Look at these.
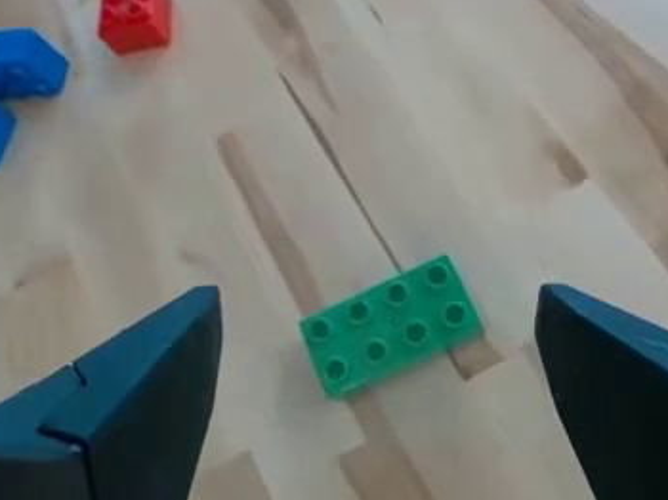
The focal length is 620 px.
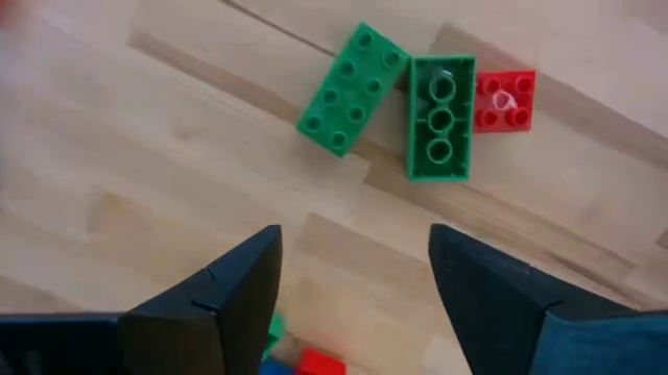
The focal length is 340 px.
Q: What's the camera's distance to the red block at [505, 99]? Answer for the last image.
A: Estimated at 17.1 cm.
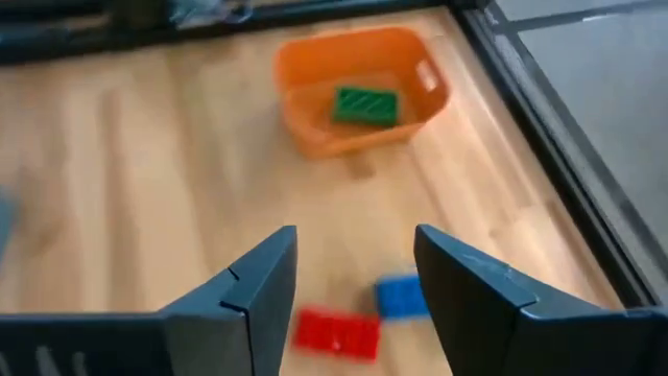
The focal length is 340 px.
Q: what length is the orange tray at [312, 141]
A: Approximately 15.6 cm.
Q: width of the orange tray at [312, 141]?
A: 10.9 cm
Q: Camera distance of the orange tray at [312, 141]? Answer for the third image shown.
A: Its depth is about 30.6 cm.
